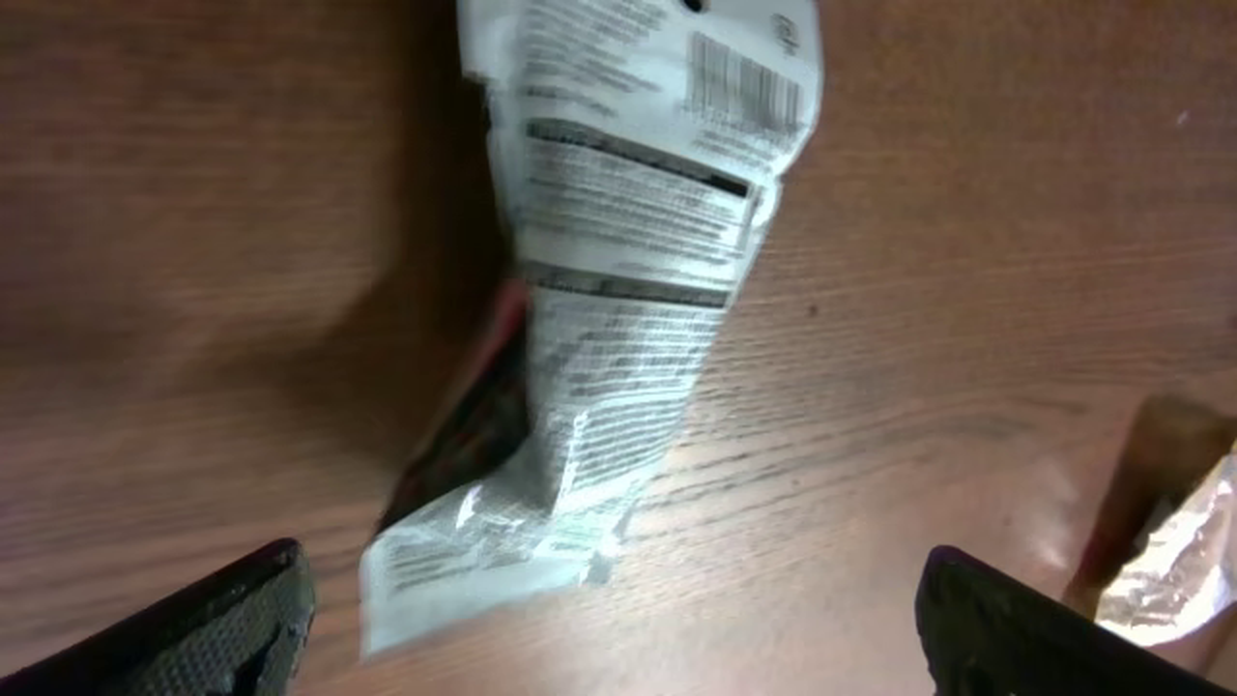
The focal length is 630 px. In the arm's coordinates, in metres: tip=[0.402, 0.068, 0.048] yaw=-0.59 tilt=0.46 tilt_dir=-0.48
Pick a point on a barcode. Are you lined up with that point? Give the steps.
Barcode: at (737, 89)
Spot straight below the gripper: (545, 477)
Gap right in the image ≈ 0.038 m
Gap up in the image ≈ 0.069 m
Image right, in the arm's axes = (cos(yaw), sin(yaw)) = (cos(-0.59), sin(-0.59)) = (0.831, -0.556)
Image up, in the arm's axes = (-sin(yaw), cos(yaw)) = (0.556, 0.831)
Move = gap right * image right + gap up * image up = 0.038 * (0.831, -0.556) + 0.069 * (0.556, 0.831) = (0.070, 0.036) m
Target = tip + move = (0.402, 0.068) + (0.070, 0.036) = (0.472, 0.104) m
Length of the move = sqrt(0.070^2 + 0.036^2) = 0.079 m
Lined up (within 0.02 m)? 0.079 >= 0.02, so no
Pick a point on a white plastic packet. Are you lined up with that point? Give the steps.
White plastic packet: at (654, 93)
Spot straight below the gripper: (545, 477)
Gap right in the image ≈ 0.021 m
Gap up in the image ≈ 0.068 m
Image right, in the arm's axes = (cos(yaw), sin(yaw)) = (cos(-0.59), sin(-0.59)) = (0.831, -0.556)
Image up, in the arm's axes = (-sin(yaw), cos(yaw)) = (0.556, 0.831)
Move = gap right * image right + gap up * image up = 0.021 * (0.831, -0.556) + 0.068 * (0.556, 0.831) = (0.055, 0.045) m
Target = tip + move = (0.402, 0.068) + (0.055, 0.045) = (0.457, 0.113) m
Length of the move = sqrt(0.055^2 + 0.045^2) = 0.071 m
Lined up (within 0.02 m)? 0.071 >= 0.02, so no
